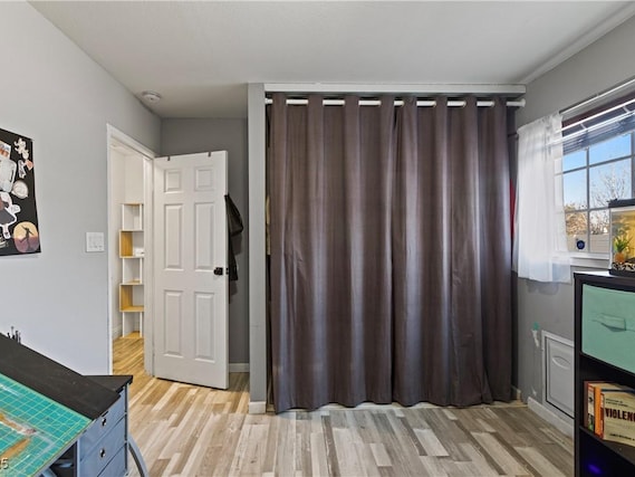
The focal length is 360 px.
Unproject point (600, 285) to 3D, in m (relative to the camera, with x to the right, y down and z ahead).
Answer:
(1.31, 0.22, 1.71)

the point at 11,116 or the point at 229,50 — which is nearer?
the point at 11,116

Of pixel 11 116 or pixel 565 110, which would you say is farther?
pixel 565 110

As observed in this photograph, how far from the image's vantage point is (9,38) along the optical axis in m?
1.61

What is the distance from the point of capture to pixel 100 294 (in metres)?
2.33

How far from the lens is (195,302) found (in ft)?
10.4

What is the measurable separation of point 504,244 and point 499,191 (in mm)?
409

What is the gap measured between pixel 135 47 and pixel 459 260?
8.78 ft

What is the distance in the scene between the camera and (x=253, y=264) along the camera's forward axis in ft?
8.88

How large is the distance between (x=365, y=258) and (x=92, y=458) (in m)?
2.06

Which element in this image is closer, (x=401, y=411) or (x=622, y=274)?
(x=622, y=274)

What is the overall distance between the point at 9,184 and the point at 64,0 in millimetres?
949

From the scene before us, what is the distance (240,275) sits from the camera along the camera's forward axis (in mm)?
3540

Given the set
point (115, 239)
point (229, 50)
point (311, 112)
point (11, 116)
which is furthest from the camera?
point (115, 239)

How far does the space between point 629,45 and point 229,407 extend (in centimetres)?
345

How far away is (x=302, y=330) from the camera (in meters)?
2.74

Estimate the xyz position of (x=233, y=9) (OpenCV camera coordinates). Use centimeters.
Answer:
(-43, -118, 182)

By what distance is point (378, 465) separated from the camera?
2.10 meters

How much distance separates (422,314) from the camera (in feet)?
9.26

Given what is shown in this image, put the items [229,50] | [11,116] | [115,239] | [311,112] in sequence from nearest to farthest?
1. [11,116]
2. [229,50]
3. [311,112]
4. [115,239]

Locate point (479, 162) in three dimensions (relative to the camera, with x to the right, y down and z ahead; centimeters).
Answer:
(127, -60, 288)

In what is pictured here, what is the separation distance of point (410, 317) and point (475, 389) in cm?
78

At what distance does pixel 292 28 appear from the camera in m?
1.99
